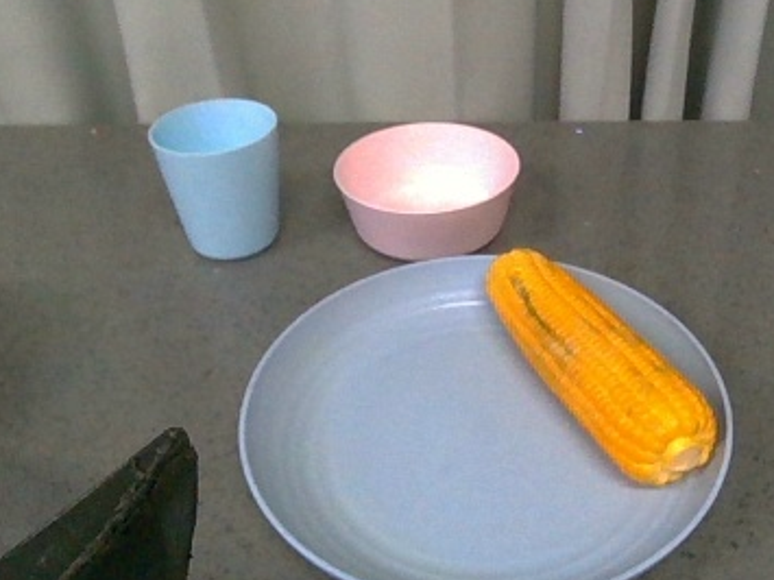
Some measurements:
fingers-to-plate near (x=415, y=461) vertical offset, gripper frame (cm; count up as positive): -21.5
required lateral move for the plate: left
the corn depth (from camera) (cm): 37.5
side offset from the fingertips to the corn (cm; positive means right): +5.9
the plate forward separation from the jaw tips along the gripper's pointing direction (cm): 22.5
